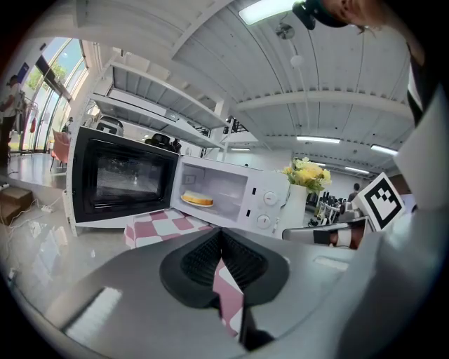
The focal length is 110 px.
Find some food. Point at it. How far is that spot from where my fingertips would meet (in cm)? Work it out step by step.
Where the fingertips would meet: pixel (230, 225), depth: about 11.0 cm
Food: pixel (197, 200), depth: about 41.9 cm
Ahead = object depth - fingertip depth = 41.9 - 11.0 = 30.9 cm
Right of the fingertips: about -11.1 cm
Down from the fingertips: about 4.1 cm
Straight-line distance = sqrt(ahead^2 + right^2 + down^2) = sqrt(30.9^2 + (-11.1)^2 + 4.1^2) = 33.1 cm
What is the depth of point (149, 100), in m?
1.217
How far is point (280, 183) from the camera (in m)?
0.294
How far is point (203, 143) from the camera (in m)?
1.745
